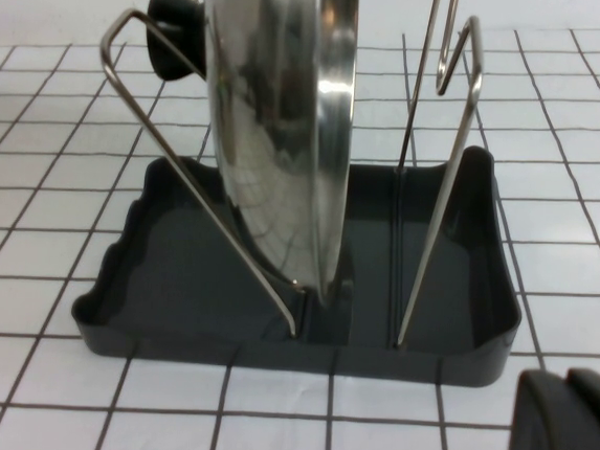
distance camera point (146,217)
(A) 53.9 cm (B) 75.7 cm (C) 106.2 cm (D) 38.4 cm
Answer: D
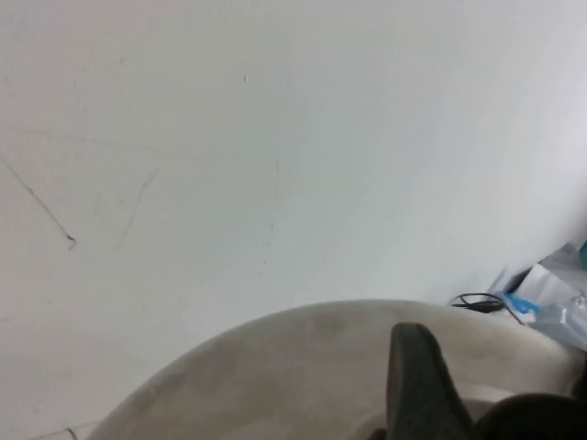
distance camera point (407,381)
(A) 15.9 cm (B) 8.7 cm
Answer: B
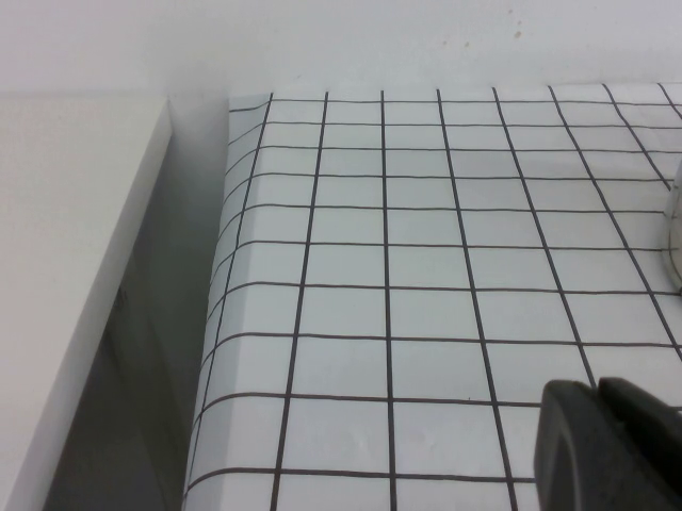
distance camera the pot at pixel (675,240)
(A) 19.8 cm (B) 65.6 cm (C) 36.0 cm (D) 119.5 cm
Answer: C
